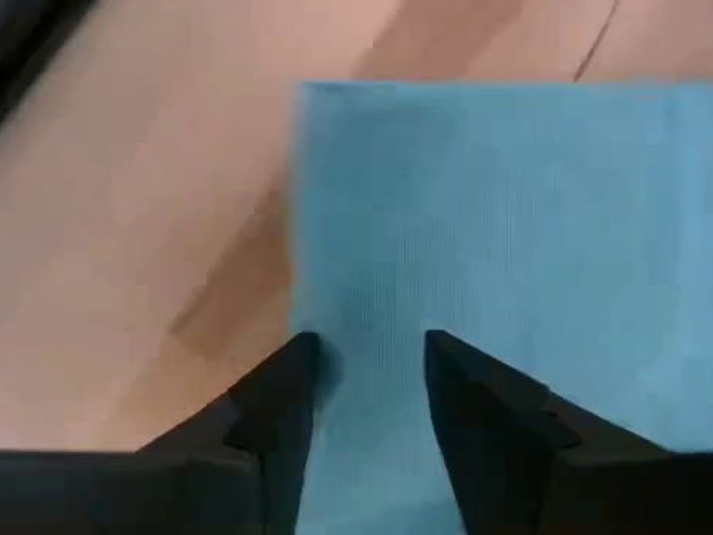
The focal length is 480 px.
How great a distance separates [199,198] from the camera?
0.097 meters

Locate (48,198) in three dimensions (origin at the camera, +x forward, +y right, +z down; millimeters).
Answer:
(89, -60, -13)

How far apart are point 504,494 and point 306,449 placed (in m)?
0.035

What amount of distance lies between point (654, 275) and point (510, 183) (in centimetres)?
4.9

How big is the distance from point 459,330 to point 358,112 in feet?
0.180

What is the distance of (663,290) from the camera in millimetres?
130

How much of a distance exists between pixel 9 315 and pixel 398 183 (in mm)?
83

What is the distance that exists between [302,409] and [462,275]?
52 millimetres

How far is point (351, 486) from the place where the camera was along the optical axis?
109mm

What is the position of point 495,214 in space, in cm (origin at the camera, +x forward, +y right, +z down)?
(11.5, 3.3, -1.2)

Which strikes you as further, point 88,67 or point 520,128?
point 520,128

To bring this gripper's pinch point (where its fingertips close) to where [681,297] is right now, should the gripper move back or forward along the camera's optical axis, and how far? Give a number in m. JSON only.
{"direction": "forward", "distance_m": 0.021}

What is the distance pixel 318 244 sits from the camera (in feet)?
0.339

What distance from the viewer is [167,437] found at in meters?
0.061

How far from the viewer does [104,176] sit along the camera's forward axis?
0.302 feet

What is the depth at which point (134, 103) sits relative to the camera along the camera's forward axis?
0.093 meters

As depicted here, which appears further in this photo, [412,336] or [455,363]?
[412,336]

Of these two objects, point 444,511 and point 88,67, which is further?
point 444,511

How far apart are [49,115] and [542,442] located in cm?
10.1

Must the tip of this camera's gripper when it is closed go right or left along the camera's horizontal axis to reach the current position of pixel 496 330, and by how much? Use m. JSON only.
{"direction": "right", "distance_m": 0.030}

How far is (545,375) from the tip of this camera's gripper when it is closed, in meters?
0.044

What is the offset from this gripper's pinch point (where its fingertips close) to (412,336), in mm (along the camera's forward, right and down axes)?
(1, 9, -4)

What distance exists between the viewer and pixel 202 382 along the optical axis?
0.098 metres

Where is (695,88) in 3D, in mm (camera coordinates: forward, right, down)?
(125, 85, -45)

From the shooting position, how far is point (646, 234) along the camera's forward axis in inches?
4.99
